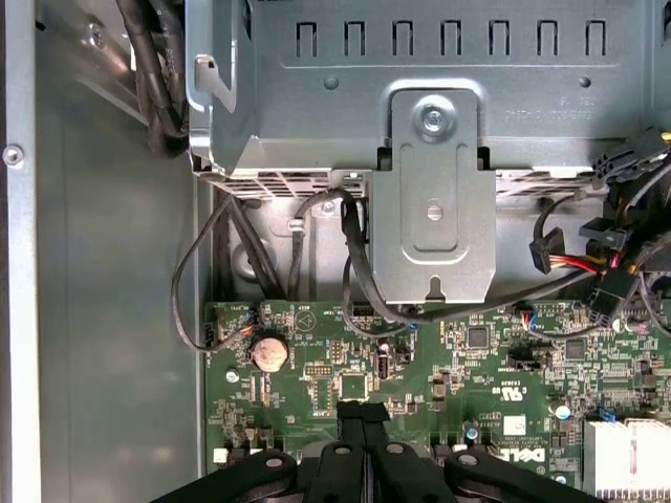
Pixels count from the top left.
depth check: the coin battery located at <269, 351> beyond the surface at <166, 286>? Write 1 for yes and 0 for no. 1
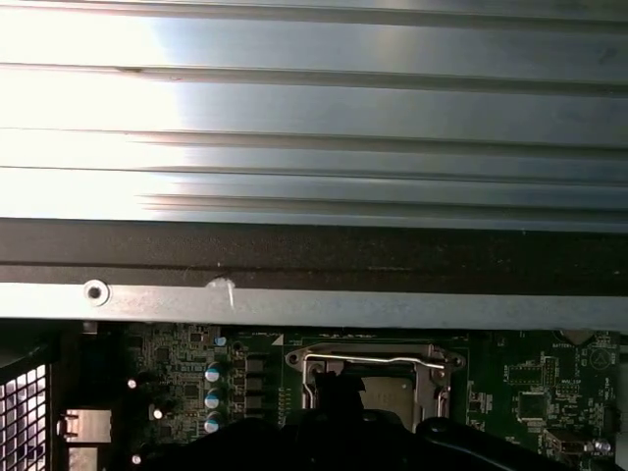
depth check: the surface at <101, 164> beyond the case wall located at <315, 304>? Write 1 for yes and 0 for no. 1
